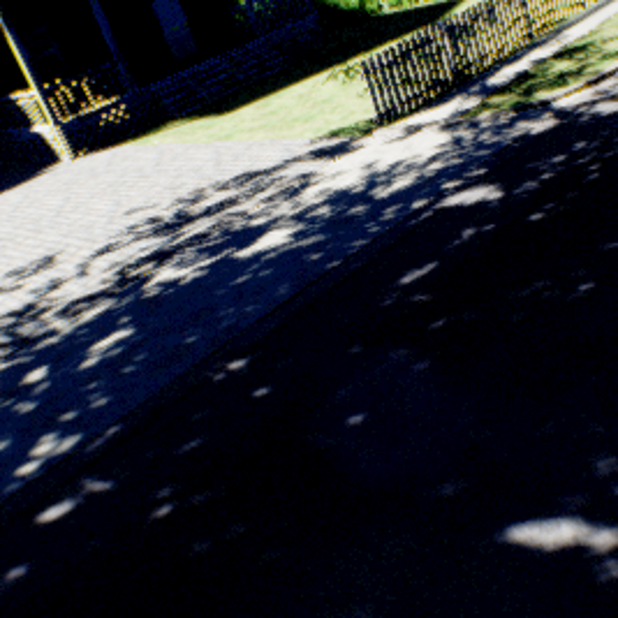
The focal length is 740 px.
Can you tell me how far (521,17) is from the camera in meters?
15.0

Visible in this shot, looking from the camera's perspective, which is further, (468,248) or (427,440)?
(468,248)

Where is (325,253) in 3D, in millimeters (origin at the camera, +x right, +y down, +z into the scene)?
(215, -684, 8852)

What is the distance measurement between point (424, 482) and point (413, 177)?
20.0 feet

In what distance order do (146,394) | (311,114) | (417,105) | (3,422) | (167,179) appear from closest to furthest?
(146,394) < (3,422) < (417,105) < (167,179) < (311,114)

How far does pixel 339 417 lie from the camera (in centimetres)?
591

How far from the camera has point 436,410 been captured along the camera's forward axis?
18.2ft

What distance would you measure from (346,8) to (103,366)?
85.7ft

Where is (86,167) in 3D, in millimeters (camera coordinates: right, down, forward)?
(-5668, -3701, 19500)

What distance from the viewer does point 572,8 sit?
16126 mm

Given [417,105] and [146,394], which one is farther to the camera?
[417,105]

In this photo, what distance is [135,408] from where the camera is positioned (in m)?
7.20

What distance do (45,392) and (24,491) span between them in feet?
5.48

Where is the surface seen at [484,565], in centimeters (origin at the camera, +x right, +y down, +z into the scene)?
(100, 143, 419)

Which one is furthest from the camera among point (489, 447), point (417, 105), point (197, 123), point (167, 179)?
point (197, 123)

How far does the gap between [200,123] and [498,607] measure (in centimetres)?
1765

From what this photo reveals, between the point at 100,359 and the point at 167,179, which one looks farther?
the point at 167,179

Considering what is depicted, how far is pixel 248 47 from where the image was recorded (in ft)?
78.0

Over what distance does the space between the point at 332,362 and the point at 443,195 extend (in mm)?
3512

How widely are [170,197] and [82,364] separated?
20.0 feet

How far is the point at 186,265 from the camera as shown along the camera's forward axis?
403 inches

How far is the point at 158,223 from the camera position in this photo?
12636 mm

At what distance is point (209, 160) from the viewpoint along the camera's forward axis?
51.0 feet
